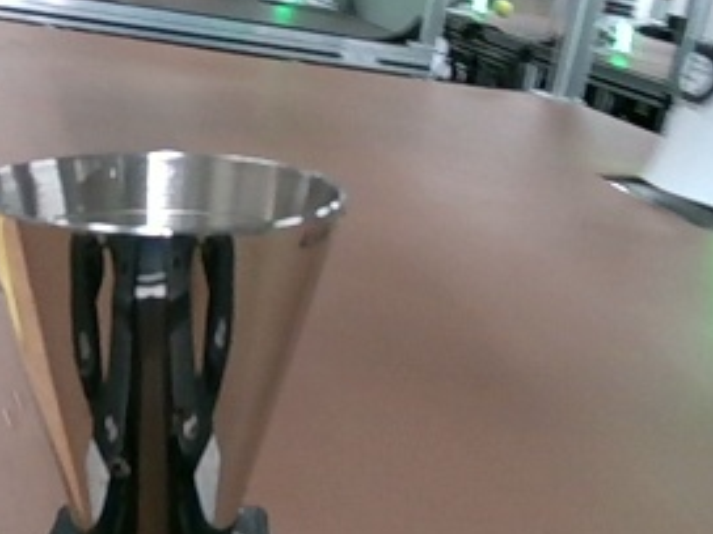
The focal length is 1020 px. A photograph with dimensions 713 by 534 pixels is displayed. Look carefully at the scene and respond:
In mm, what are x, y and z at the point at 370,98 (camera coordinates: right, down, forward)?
(16, -223, 1339)

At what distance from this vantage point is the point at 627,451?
1.474 ft

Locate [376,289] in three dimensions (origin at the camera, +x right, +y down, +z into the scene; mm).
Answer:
(9, 12, 587)

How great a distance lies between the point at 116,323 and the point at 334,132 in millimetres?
933

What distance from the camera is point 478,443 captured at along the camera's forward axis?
427 millimetres

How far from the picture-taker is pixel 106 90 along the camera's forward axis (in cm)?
103.1

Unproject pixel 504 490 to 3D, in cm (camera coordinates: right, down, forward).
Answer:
(5.3, 8.2, 39.3)

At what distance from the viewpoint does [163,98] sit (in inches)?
40.94

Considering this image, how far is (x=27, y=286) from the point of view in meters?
0.11

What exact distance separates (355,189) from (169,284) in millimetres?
702

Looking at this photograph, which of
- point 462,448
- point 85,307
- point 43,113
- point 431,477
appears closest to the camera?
point 85,307

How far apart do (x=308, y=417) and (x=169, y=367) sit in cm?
30.9

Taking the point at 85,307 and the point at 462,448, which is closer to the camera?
the point at 85,307

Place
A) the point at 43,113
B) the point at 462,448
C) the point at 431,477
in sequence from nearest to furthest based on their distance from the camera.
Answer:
the point at 431,477, the point at 462,448, the point at 43,113

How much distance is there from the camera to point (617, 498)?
0.41 metres

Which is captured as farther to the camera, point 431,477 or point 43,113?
point 43,113

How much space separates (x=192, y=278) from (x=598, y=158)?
1120mm

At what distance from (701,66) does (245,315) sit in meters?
0.92

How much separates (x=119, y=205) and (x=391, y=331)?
392mm

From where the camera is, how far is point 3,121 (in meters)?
0.81

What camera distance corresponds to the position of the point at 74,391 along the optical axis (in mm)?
114

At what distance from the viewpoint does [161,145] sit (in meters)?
0.83
